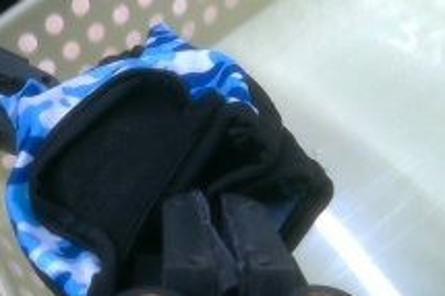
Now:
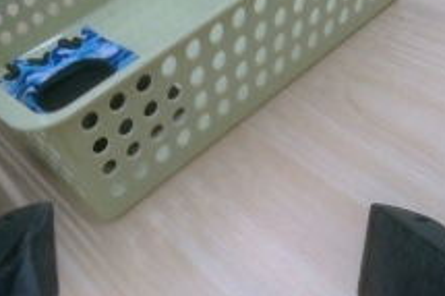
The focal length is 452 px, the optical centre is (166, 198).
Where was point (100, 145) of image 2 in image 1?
out of view
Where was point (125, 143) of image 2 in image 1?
out of view
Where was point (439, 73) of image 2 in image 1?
out of view
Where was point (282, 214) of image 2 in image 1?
out of view
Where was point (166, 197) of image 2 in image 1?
out of view
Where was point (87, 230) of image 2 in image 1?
out of view
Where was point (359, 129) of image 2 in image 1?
out of view
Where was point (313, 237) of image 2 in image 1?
out of view
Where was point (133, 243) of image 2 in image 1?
out of view
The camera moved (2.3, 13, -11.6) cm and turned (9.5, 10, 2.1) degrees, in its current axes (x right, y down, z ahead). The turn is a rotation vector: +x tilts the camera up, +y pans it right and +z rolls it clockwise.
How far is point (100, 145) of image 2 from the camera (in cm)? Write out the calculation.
Match in image 1: out of view, so can't triangulate
Depth ≈ 20.9 cm
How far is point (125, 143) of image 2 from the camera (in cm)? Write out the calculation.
Match in image 1: out of view, so can't triangulate
Depth ≈ 21.3 cm
